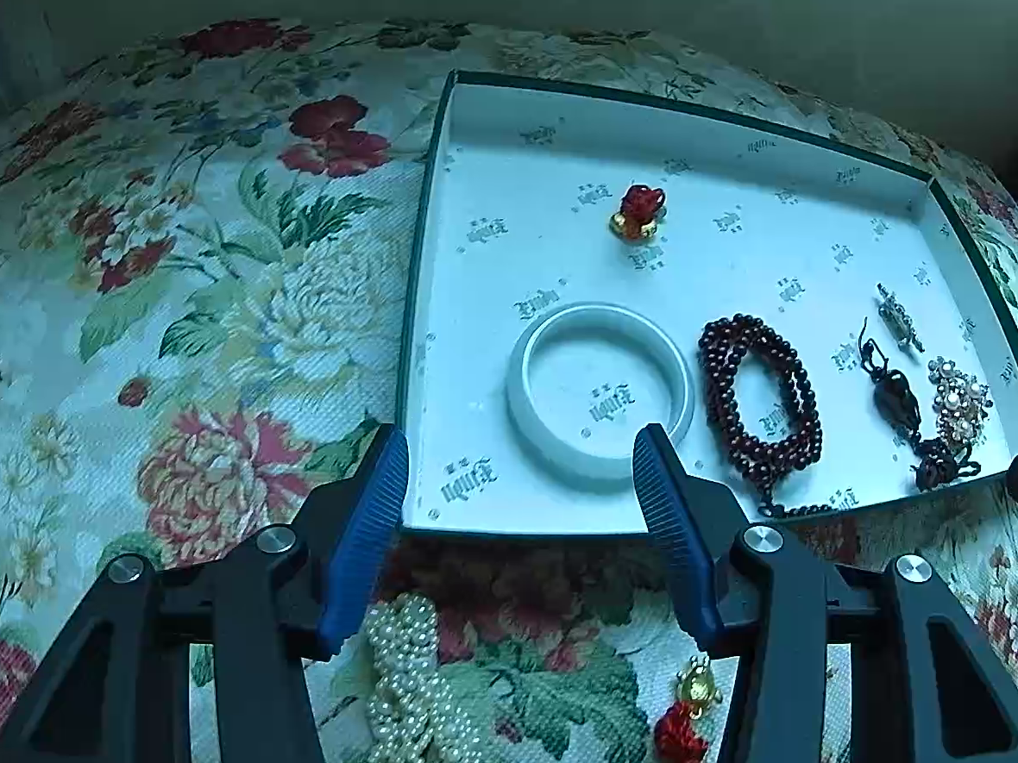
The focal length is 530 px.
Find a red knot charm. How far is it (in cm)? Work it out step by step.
Pixel: (638, 212)
Edges: (625, 239), (652, 187)
Size in pixels = sqrt((652 - 625)^2 + (239 - 187)^2) = 59 px
Physical size ≈ 2.7 cm
Distance from the camera = focal length * physical size / size in pixels = 530 * 2.7 / 59 = 24.3 cm
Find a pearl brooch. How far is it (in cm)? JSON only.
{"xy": [958, 396], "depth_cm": 20.8}
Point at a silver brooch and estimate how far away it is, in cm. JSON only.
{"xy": [901, 318], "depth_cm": 23.1}
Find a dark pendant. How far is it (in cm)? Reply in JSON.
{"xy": [897, 400], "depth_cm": 19.9}
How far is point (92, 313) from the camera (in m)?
0.176
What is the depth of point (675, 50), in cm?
37.8
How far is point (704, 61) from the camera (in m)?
0.376
